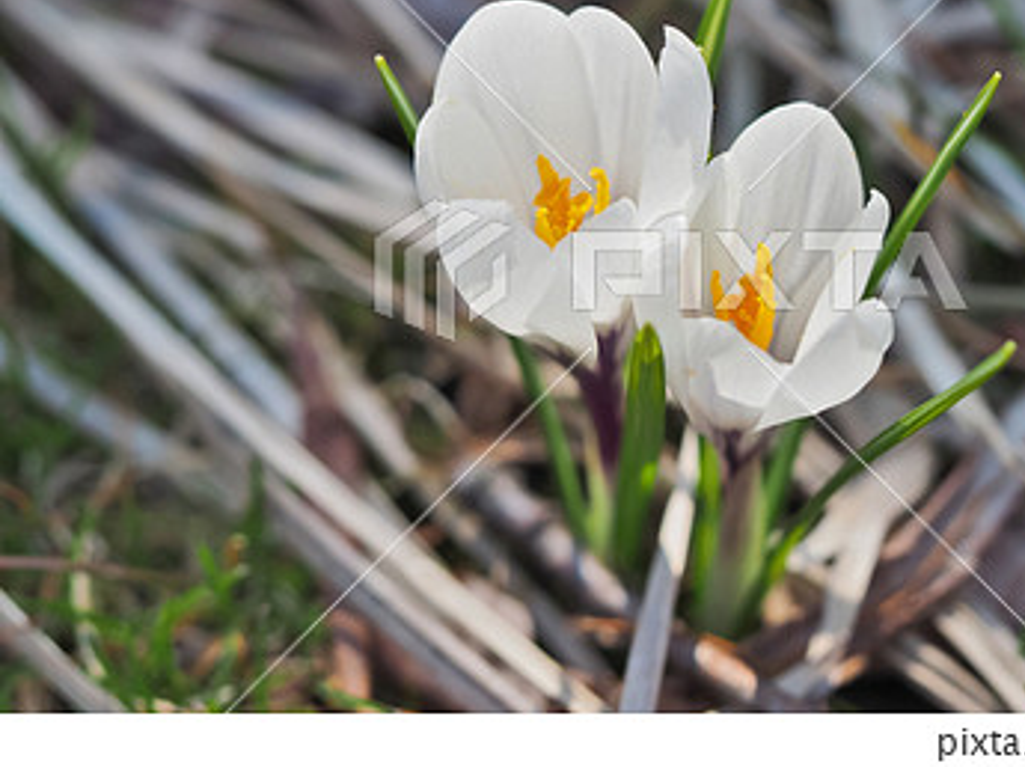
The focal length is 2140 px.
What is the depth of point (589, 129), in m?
0.32
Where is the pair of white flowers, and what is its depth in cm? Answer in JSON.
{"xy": [655, 179], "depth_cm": 30.1}
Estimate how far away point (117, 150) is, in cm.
47.6
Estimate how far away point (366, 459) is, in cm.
41.2
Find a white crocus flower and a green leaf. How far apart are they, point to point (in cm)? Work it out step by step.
White crocus flower: pixel (554, 159), depth ≈ 32.1 cm
Green leaf: pixel (871, 456), depth ≈ 32.0 cm
Offset in the image plane ≈ 6.5 cm
Depth offset = 32.1 − 32.0 = 0.1 cm
Total distance = √(offset in the image plane² + depth offset²) = √(6.5² + 0.1²) = 6.5 cm
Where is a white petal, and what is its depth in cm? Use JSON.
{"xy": [785, 206], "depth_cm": 31.2}
